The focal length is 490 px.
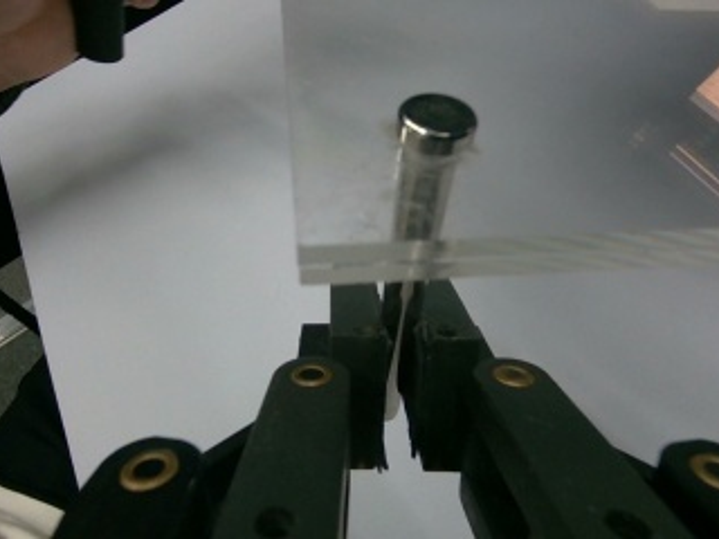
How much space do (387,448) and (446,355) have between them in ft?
0.270

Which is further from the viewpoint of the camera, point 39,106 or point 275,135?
point 39,106

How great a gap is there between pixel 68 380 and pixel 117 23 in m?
0.174

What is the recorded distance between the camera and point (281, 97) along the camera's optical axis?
0.993 ft

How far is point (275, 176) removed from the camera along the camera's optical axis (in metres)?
0.251

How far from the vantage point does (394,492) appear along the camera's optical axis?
13.7cm

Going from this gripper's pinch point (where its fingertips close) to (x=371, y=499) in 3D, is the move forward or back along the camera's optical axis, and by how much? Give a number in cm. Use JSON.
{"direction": "forward", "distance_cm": 2.5}

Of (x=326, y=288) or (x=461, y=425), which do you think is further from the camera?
(x=326, y=288)

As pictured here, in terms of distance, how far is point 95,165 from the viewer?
1.024ft

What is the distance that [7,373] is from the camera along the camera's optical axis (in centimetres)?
97.3

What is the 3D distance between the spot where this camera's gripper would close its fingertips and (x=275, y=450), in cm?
6.1

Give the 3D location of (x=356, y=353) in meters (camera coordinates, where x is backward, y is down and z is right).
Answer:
(-0.074, 0.013, -0.001)

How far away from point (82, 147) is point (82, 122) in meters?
0.041

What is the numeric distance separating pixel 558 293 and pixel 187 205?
0.186 metres

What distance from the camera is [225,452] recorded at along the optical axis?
6.1 cm

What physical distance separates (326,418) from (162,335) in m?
0.159

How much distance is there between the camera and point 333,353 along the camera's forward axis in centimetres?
7.4

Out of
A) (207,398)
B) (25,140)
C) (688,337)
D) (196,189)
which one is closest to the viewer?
(688,337)

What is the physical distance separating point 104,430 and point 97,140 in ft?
0.770

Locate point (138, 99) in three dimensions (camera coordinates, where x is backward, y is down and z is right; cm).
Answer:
(-36.0, -12.8, -16.6)

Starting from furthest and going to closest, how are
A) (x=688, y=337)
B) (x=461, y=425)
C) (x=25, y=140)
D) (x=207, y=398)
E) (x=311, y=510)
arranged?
1. (x=25, y=140)
2. (x=207, y=398)
3. (x=688, y=337)
4. (x=461, y=425)
5. (x=311, y=510)

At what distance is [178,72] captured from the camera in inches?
14.63

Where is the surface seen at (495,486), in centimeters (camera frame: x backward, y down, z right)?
(-6.4, 2.8, 1.8)

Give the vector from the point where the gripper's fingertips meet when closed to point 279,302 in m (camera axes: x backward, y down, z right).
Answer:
(-0.082, 0.007, -0.037)

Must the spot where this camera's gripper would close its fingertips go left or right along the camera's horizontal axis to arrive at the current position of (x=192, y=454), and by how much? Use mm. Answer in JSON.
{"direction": "left", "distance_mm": 25}

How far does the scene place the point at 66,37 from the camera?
9.26 inches
